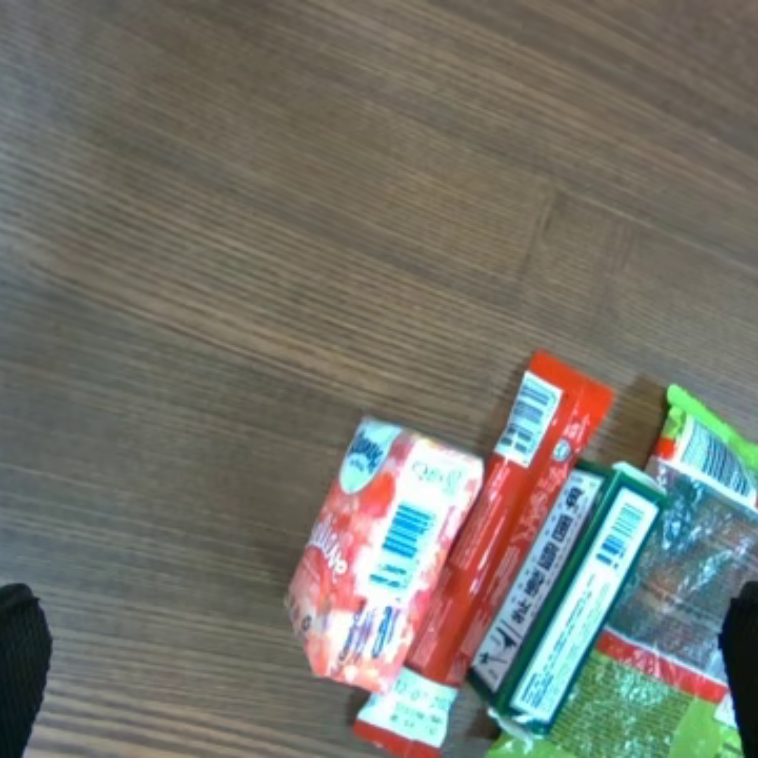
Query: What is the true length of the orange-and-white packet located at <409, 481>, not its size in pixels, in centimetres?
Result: 7.1 centimetres
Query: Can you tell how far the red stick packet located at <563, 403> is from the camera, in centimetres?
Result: 25.3 centimetres
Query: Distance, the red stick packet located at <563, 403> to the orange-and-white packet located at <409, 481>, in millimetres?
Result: 88 millimetres
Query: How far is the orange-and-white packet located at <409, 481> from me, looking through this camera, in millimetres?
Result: 191 millimetres
